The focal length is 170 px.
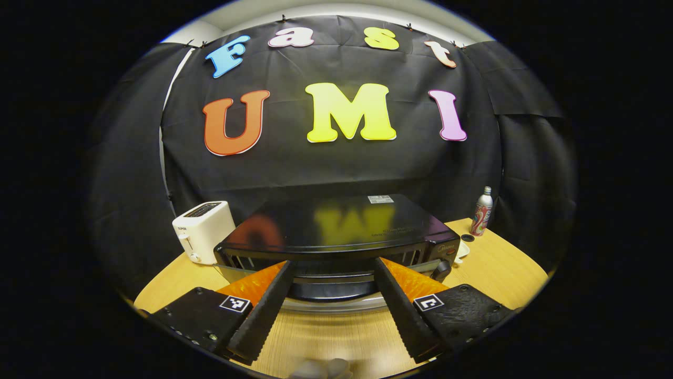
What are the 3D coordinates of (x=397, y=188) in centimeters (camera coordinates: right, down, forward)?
(22.7, -2.3, 58.0)

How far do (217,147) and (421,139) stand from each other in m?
0.776

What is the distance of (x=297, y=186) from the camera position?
55.1 centimetres

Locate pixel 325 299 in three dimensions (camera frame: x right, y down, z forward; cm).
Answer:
(-1.0, 12.4, 14.2)

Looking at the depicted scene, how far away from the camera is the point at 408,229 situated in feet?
0.629

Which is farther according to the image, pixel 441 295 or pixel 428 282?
pixel 428 282

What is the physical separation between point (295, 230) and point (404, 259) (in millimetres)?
144

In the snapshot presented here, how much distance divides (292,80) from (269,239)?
626mm

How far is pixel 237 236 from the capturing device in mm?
190

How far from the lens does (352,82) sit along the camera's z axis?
504 millimetres

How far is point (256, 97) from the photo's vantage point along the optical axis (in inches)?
18.71

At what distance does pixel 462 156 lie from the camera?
563 mm

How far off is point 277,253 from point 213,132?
61.7 cm

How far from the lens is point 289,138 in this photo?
1.704 feet

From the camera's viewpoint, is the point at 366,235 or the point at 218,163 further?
the point at 218,163

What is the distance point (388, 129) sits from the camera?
21.32 inches

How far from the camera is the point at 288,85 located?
1.582 ft

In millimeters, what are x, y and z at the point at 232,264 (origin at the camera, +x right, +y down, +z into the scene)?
(-131, 102, 166)

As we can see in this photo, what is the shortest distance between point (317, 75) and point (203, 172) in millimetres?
616

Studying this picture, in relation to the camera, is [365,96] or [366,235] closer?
[366,235]

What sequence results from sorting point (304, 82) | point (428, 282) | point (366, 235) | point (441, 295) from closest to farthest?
1. point (441, 295)
2. point (428, 282)
3. point (366, 235)
4. point (304, 82)

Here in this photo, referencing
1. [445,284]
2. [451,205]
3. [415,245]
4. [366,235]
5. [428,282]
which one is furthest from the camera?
[451,205]

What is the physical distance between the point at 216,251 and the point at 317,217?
15.6cm
